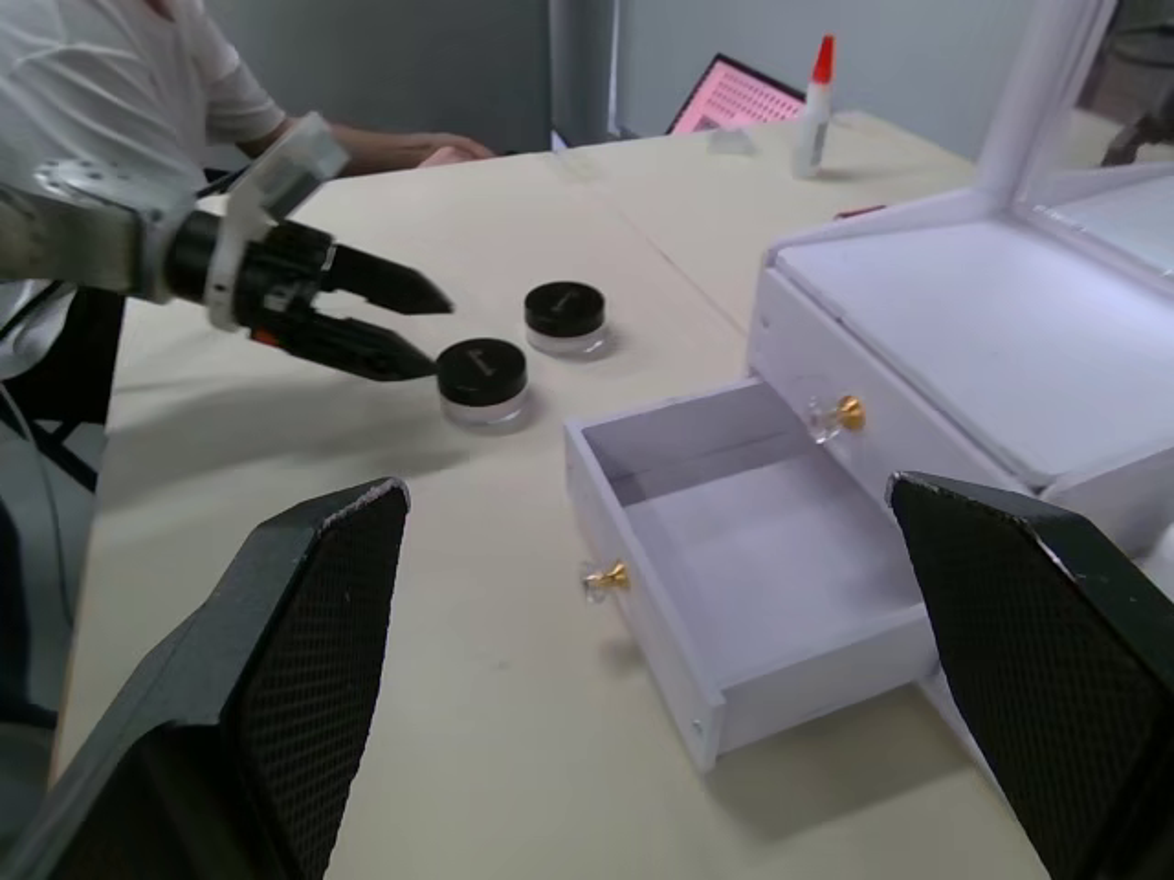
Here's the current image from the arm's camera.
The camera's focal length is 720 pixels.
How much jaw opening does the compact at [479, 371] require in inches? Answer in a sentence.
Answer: Measured across, the compact at [479, 371] comes to 2.0 in.
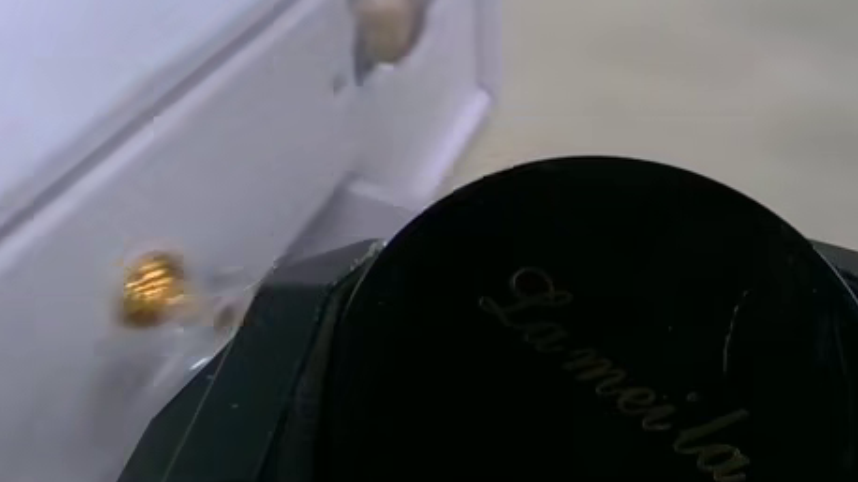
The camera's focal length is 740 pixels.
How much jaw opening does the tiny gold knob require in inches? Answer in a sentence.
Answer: Measured across, the tiny gold knob comes to 0.4 in.
